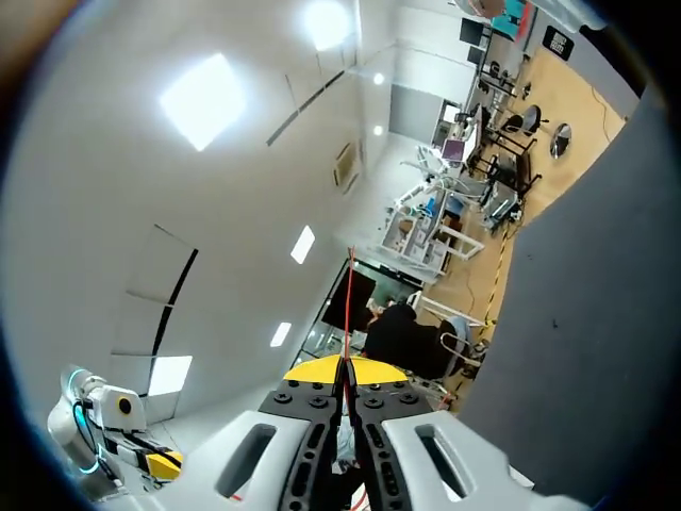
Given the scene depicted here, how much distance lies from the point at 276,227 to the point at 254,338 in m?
2.035

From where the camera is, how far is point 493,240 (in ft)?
7.599

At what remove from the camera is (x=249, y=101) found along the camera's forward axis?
1455mm

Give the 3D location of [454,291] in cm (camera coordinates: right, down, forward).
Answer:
(167.2, 47.7, 314.7)

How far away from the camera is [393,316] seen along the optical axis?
1.469 meters

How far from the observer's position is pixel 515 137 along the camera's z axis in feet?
6.893

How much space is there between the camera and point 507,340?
337 millimetres

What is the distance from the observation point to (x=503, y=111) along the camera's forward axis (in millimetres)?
2597

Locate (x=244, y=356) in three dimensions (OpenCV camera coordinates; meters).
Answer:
(-1.796, 1.690, 3.409)

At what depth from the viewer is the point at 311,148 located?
2.730 metres

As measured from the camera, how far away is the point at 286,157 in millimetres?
2375

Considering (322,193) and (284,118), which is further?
(322,193)

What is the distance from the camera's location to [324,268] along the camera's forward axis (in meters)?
5.395

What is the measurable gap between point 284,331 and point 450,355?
4.152 m

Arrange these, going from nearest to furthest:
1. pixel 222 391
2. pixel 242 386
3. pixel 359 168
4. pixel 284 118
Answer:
pixel 284 118
pixel 222 391
pixel 242 386
pixel 359 168

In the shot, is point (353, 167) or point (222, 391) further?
point (353, 167)

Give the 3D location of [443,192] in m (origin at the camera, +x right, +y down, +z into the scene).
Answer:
(1.343, -0.940, 2.805)

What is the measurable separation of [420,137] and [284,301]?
533.1 centimetres

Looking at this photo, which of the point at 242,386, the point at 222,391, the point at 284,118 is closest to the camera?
the point at 284,118

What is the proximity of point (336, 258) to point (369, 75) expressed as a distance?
14.523 ft

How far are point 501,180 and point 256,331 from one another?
4.150m

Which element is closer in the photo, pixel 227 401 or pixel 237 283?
pixel 237 283

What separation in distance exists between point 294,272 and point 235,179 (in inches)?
92.81
